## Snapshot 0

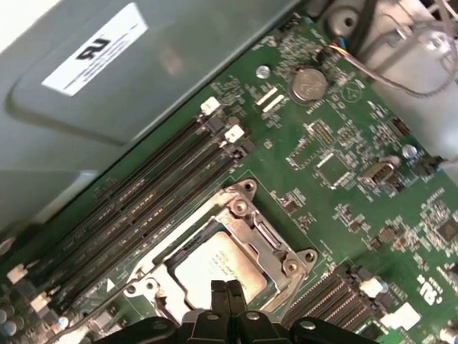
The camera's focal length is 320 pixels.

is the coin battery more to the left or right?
right
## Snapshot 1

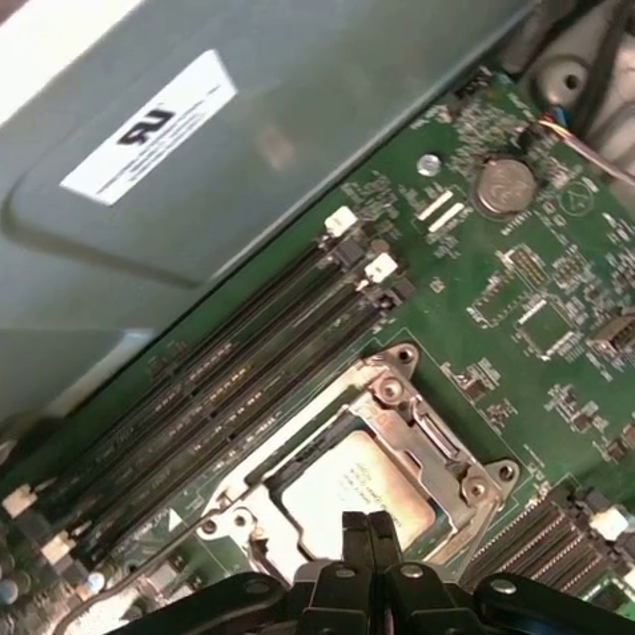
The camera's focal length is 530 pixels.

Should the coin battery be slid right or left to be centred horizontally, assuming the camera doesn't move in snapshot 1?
left
